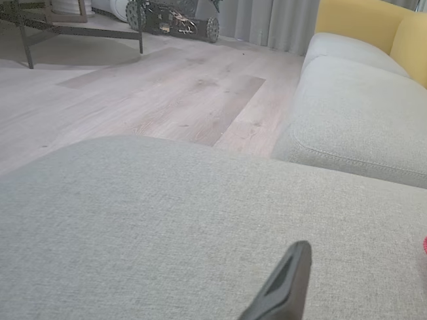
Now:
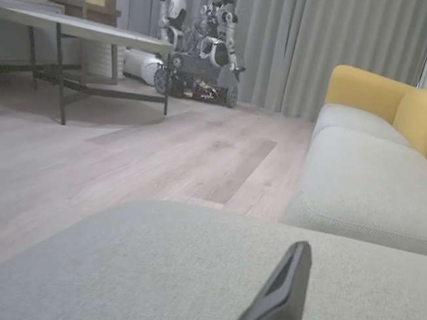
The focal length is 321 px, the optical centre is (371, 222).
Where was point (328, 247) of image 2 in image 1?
[318, 181]
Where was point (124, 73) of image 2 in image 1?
[93, 9]
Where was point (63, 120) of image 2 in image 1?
[30, 64]
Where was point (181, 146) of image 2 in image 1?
[161, 87]
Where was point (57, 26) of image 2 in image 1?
out of view
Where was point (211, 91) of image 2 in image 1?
[189, 25]
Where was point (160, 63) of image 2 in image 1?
out of view
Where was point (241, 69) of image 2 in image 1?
out of view
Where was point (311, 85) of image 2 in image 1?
[299, 13]
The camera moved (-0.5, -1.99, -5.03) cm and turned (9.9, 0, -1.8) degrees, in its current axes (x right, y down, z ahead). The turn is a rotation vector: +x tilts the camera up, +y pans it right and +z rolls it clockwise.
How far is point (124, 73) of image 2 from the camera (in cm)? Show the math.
Match in image 1: (93, 9)
Lens distortion: too large to triangulate
Estimated depth ≈ 283.4 cm
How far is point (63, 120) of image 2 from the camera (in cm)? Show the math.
Match in image 1: (30, 64)
Lens distortion: too large to triangulate
Estimated depth ≈ 148.5 cm
